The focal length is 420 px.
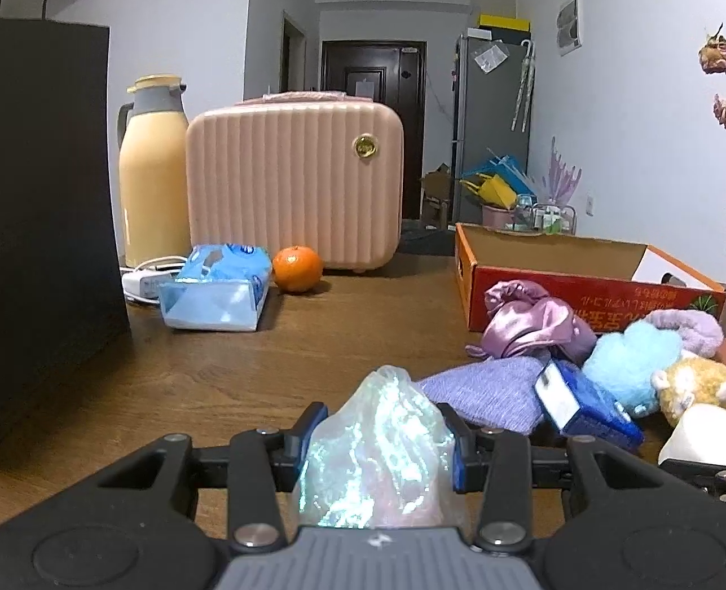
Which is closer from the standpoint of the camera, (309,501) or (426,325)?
(309,501)

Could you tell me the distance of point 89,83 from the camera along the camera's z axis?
0.300 metres

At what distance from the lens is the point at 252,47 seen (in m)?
2.492

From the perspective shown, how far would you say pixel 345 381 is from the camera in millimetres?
338

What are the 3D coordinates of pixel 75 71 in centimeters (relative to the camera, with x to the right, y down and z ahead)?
(-26.3, -20.4, 27.7)

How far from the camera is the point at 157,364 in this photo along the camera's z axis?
35.1 centimetres

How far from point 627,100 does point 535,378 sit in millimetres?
1687

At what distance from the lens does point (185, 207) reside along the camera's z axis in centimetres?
60.7

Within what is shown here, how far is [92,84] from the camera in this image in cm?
30.5

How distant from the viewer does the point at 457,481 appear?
9.7 cm

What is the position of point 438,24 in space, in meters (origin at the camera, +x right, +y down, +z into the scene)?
(0.817, -3.073, 4.019)

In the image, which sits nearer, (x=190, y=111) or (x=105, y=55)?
(x=105, y=55)

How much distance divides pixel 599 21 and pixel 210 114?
1949mm

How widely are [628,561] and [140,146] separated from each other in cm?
68.5

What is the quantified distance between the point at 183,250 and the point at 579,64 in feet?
7.199

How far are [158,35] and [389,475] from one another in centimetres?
329.4

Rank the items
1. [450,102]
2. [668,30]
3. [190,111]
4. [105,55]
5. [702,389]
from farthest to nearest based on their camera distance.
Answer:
[450,102] → [190,111] → [668,30] → [105,55] → [702,389]

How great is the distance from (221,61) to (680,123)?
261.8 centimetres

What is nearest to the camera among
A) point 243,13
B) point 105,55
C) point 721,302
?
point 105,55

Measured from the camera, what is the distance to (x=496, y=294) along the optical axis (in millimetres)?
332

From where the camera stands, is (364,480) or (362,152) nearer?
(364,480)

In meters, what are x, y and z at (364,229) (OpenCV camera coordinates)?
(0.002, -0.087, 0.559)

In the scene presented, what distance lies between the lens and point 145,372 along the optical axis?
0.336m
